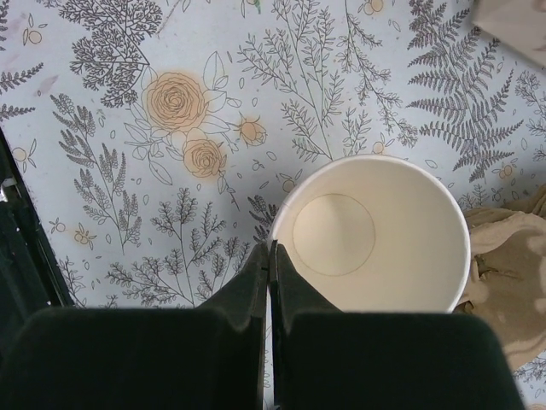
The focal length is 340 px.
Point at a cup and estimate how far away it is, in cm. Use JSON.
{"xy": [370, 230], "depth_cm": 20.0}
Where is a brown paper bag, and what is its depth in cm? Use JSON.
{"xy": [505, 290], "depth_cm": 24.7}
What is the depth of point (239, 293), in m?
0.090
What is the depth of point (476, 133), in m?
0.276
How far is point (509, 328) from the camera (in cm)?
23.6
